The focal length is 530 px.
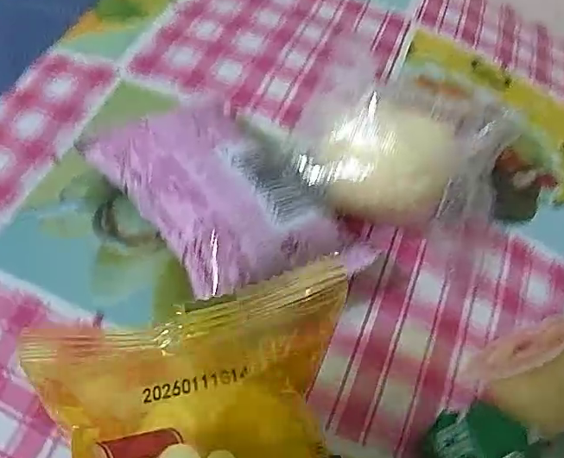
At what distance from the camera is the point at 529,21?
340 millimetres

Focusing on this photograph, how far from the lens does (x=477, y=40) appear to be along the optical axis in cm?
31.1

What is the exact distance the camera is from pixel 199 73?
259mm

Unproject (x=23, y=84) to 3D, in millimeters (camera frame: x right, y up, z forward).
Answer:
(-128, 79, 243)

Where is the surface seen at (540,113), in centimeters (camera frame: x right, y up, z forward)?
(15.5, 7.5, 29.0)

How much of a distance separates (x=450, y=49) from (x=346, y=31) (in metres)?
0.064

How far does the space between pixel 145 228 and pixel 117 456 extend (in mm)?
132

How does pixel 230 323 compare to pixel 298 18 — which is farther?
pixel 298 18

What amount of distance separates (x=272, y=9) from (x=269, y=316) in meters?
0.239

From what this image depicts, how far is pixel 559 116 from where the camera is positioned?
11.53 inches

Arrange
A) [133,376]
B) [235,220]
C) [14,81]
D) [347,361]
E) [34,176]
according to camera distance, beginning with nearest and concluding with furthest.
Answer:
1. [133,376]
2. [235,220]
3. [347,361]
4. [34,176]
5. [14,81]

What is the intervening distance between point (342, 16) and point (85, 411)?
275 millimetres

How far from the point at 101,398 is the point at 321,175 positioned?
5.24 inches

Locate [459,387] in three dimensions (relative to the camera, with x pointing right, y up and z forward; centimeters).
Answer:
(7.1, -5.9, 19.4)

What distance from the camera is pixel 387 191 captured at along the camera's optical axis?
197 millimetres

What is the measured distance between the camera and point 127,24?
27.6cm

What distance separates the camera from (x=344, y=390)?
0.602 feet

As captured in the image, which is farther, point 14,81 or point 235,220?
point 14,81

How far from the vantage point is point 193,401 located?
94mm

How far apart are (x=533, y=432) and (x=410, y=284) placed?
0.277ft

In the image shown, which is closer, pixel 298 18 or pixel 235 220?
pixel 235 220

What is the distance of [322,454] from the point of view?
0.099 meters

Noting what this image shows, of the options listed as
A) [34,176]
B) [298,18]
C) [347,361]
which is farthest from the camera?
[298,18]
